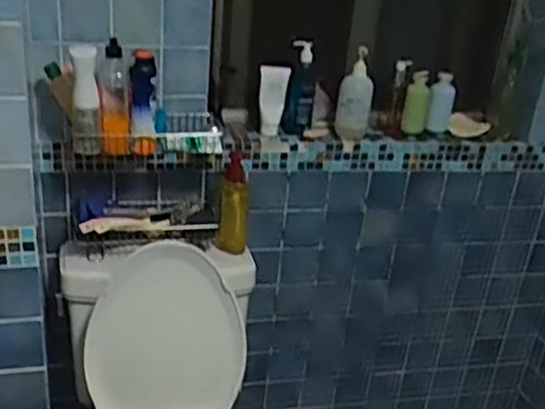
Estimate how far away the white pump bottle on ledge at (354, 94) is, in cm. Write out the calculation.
Edge pixels: (364, 46), (347, 142)
Real size ≈ 22.2 cm
Apparent size = √((364 − 347)² + (142 − 46)²) = 97 px
Focal length ≈ 710 px
Depth = focal length × real size / apparent size = 710 × 22.2 / 97 = 162.5 cm
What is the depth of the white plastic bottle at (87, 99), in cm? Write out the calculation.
Edge pixels: (82, 43), (87, 156)
Real size ≈ 21.5 cm
Apparent size = √((87 − 82)² + (156 − 43)²) = 113 px
Depth = focal length × real size / apparent size = 710 × 21.5 / 113 = 135.1 cm
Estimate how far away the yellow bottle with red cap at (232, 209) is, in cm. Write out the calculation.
Edge pixels: (238, 150), (230, 253)
Real size ≈ 23.0 cm
Apparent size = √((238 − 230)² + (253 − 150)²) = 103 px
Depth = focal length × real size / apparent size = 710 × 23.0 / 103 = 158.5 cm
